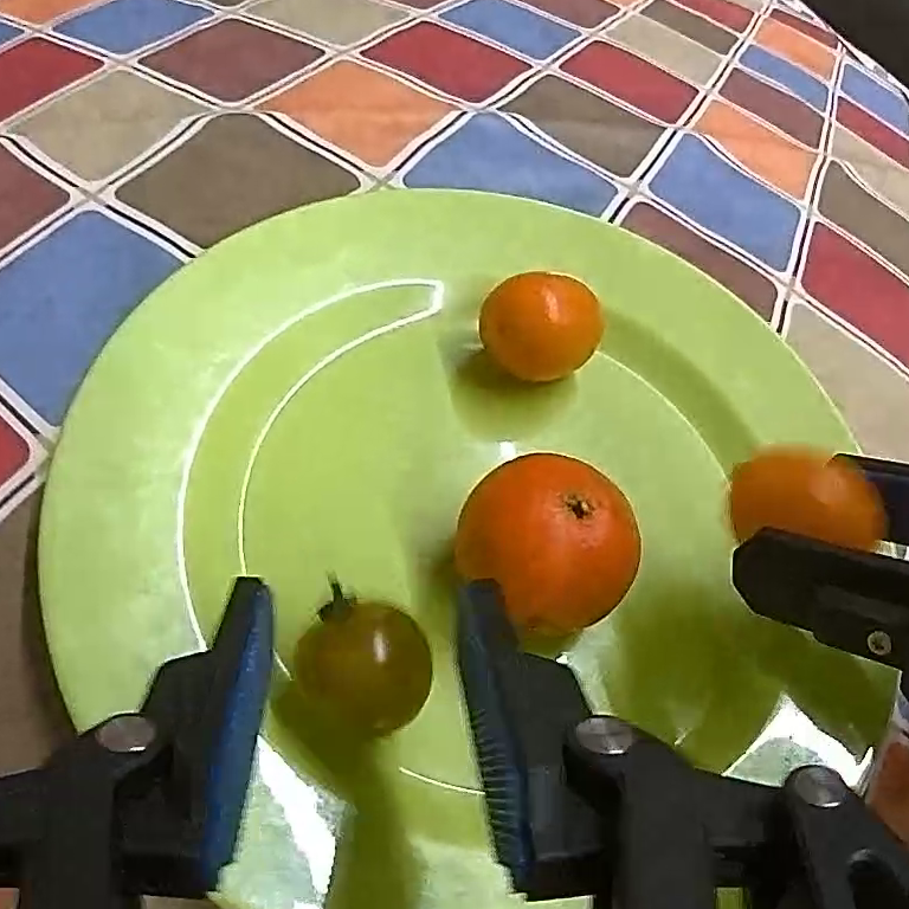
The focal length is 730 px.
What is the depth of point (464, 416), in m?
0.20
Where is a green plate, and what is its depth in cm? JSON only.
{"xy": [161, 464], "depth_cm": 16.4}
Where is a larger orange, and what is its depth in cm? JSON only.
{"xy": [548, 541], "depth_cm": 14.1}
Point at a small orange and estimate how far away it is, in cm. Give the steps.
Position in the image: (540, 324)
Opposite edges: (540, 271), (540, 384)
Size in the image = 384 − 271 = 113 px
Actual size ≈ 3.0 cm
Distance from the camera = focal length × actual size ÷ size in the image = 730 × 3.0 ÷ 113 = 19.4 cm
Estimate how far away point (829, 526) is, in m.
0.13
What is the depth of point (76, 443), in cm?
15.9
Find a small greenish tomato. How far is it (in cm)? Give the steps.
Position in the image: (365, 668)
Opposite edges: (305, 632), (427, 698)
Size in the image = √((427 − 305)² + (698 − 632)²) = 139 px
Actual size ≈ 2.6 cm
Distance from the camera = focal length × actual size ÷ size in the image = 730 × 2.6 ÷ 139 = 13.7 cm
